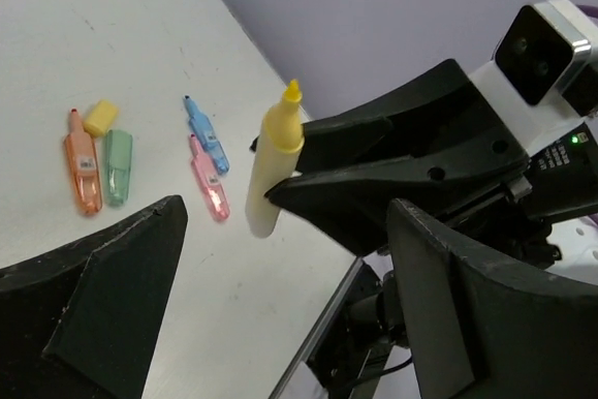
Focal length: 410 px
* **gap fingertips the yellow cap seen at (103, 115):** 355 millimeters
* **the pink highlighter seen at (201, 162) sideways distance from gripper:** left 116 millimeters
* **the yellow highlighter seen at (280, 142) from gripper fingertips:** 28 millimeters
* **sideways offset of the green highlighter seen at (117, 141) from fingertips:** left 192 millimeters
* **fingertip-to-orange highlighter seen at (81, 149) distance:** 330 millimeters
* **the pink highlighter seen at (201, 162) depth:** 500 millimeters
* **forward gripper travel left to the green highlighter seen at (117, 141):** 208 millimeters
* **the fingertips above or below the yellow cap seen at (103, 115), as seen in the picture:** below
